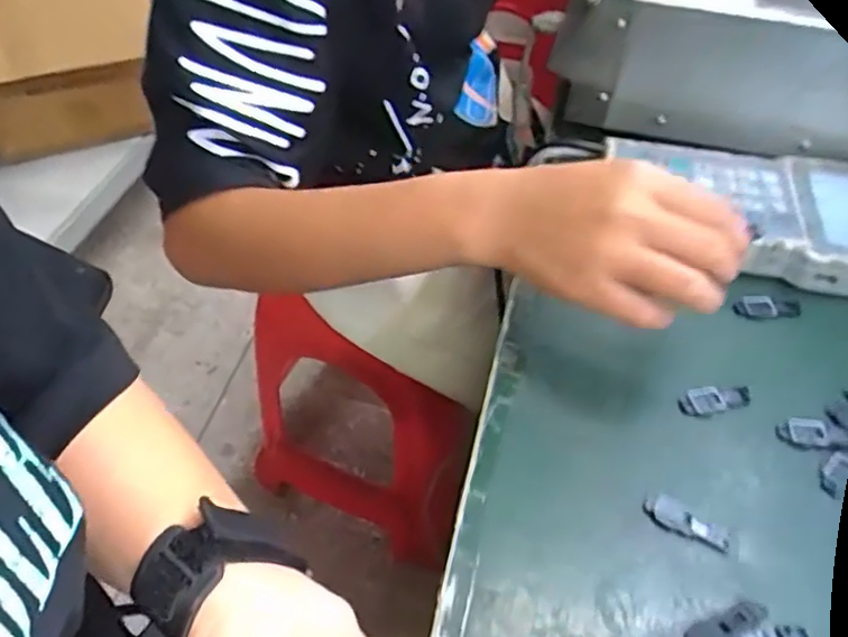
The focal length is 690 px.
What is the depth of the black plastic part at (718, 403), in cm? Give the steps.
Opposite edges: (677, 401), (750, 401)
Physical size ≈ 4.0 cm
Apparent size = 750 − 677 = 73 px
Depth = focal length × physical size ÷ apparent size = 690 × 4.0 ÷ 73 = 37.8 cm
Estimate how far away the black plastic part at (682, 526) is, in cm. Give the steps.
Opposite edges: (644, 500), (729, 550)
Physical size ≈ 4.7 cm
Apparent size = √((729 − 644)² + (550 − 500)²) = 99 px
Depth = focal length × physical size ÷ apparent size = 690 × 4.7 ÷ 99 = 32.8 cm
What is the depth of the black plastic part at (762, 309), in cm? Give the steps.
Opposite edges: (732, 307), (800, 307)
Physical size ≈ 4.3 cm
Apparent size = 800 − 732 = 68 px
Depth = focal length × physical size ÷ apparent size = 690 × 4.3 ÷ 68 = 43.6 cm
